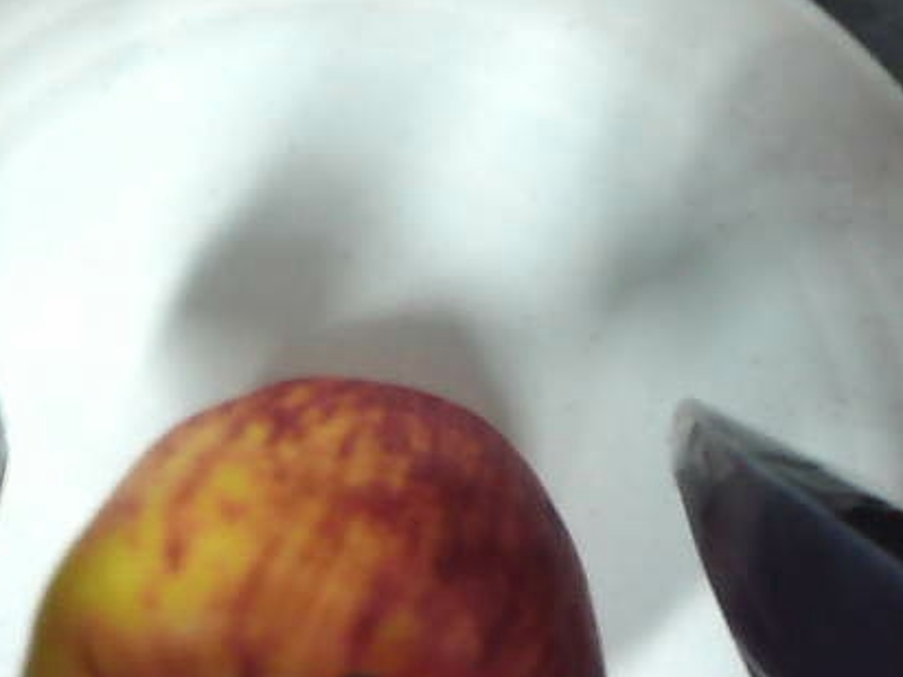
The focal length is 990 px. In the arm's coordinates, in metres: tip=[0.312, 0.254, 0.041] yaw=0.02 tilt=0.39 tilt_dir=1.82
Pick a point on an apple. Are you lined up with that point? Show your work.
Apple: pixel (323, 581)
Where the gripper would land: (343, 429)
Offset right in the image ≈ 0.002 m
Offset up in the image ≈ -0.008 m
Image right, in the arm's axes = (cos(yaw), sin(yaw)) = (cos(0.02), sin(0.02)) = (1.000, 0.020)
Image up, in the arm's axes = (-sin(yaw), cos(yaw)) = (-0.020, 1.000)
Move = offset right * image right + offset up * image up = 0.002 * (1.000, 0.020) + (-0.008) * (-0.020, 1.000) = (0.002, -0.008) m
New position = tip + move = (0.312, 0.254) + (0.002, -0.008) = (0.314, 0.246) m
Distance to move = sqrt(0.002^2 + (-0.008)^2) = 0.008 m
Lined up (within 0.02 m)? 0.008 < 0.02, so yes
